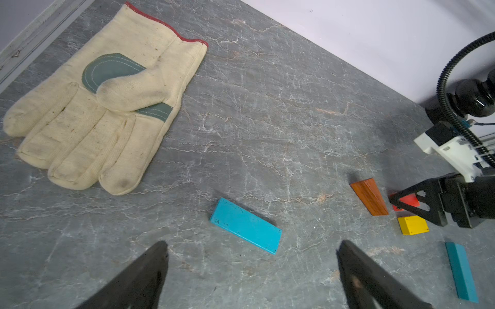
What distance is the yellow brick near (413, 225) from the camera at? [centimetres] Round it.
Roughly 32 centimetres.
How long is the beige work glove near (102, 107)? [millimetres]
Roughly 248 millimetres.
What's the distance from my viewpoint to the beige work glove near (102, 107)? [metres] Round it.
Maybe 0.20 metres.
